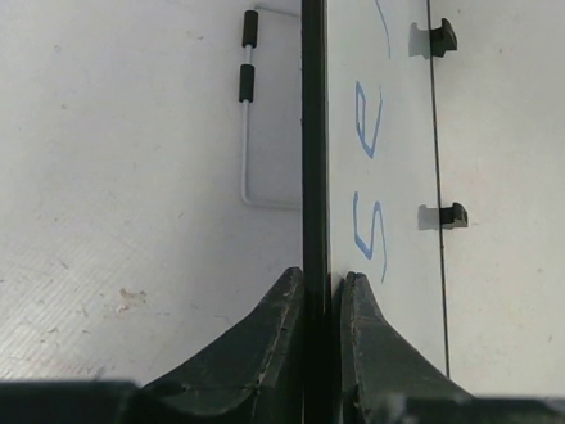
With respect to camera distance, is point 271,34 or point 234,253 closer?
point 234,253

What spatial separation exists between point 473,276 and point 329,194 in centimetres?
33.7

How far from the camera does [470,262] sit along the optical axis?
43.4 centimetres

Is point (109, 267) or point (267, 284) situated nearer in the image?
point (109, 267)

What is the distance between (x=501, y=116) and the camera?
0.475 meters

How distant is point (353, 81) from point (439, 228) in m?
0.288

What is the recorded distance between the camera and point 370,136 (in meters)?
0.177

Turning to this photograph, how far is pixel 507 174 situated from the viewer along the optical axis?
0.465m

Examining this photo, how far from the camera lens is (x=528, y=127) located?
483mm

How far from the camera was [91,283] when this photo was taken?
347mm

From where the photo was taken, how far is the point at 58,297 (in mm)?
340

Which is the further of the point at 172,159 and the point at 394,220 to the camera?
the point at 172,159

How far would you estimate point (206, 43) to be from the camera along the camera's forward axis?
401 millimetres

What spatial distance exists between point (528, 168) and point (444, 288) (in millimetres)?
144

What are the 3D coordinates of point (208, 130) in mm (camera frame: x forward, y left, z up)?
(389, 49, 56)

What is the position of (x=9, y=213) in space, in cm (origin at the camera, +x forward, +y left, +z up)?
(34.1, 15.7, -0.1)

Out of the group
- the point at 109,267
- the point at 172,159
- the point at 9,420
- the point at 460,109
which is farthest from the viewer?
the point at 460,109

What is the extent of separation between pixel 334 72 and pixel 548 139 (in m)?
0.417

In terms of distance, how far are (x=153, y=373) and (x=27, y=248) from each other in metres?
0.104

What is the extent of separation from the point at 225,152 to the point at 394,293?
21.6 centimetres

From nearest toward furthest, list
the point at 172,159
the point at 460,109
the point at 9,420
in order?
the point at 9,420
the point at 172,159
the point at 460,109

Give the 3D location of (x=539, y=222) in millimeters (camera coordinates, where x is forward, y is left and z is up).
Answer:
(465, -226, -9)

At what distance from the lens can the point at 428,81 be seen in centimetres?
44.7
